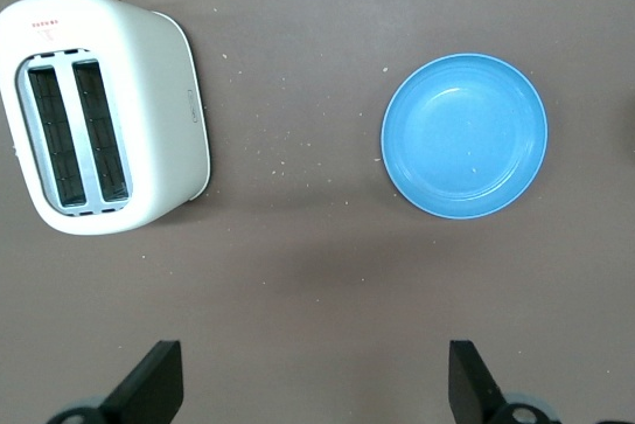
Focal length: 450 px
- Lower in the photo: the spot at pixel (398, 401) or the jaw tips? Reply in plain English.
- In the photo, the spot at pixel (398, 401) appears lower than the jaw tips.
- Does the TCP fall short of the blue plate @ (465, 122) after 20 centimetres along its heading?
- yes
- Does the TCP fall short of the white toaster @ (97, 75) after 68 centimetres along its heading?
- no
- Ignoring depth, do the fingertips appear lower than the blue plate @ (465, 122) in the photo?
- Yes.
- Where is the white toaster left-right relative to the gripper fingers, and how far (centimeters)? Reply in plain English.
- I'd say 23.0 centimetres to the left.
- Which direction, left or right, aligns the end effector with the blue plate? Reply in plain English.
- I'd say right.
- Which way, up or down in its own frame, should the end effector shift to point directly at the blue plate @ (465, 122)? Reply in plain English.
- Go up.
